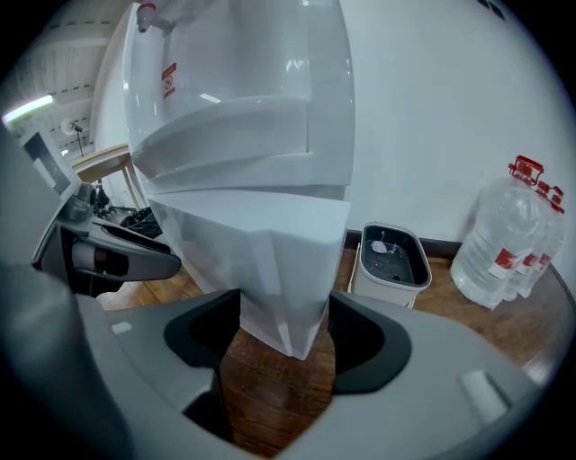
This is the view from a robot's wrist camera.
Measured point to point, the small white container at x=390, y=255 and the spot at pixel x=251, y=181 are 42.0 cm apart.
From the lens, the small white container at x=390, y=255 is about 33.4 cm away.
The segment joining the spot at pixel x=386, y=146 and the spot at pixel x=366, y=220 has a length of 27.1 cm.
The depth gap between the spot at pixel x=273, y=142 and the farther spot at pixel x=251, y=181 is 2.1 cm.
